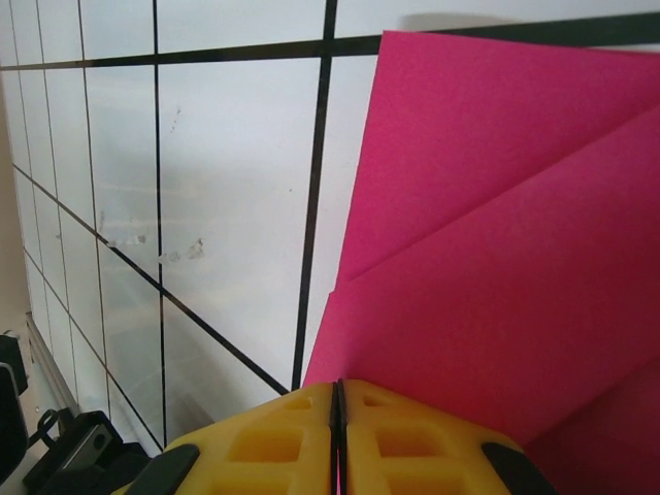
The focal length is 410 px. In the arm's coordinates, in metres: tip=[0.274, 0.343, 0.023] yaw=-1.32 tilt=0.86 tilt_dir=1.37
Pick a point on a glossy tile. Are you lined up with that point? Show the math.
Glossy tile: at (237, 141)
Going straight down, the gripper lands at: (373, 385)
Gap right in the picture ≈ -0.053 m
Gap up in the picture ≈ 0.064 m
Picture right, in the arm's axes = (cos(yaw), sin(yaw)) = (cos(-1.32), sin(-1.32)) = (0.248, -0.969)
Picture up, in the arm's axes = (-sin(yaw), cos(yaw)) = (0.969, 0.248)
Move = gap right × picture right + gap up × picture up = -0.053 × (0.248, -0.969) + 0.064 × (0.969, 0.248) = (0.049, 0.067) m
New position = tip + move = (0.274, 0.343) + (0.049, 0.067) = (0.323, 0.410) m
Distance to move = √(0.049² + 0.067²) = 0.083 m
Lined up (within 0.02 m)? 0.083 ≥ 0.02, so no
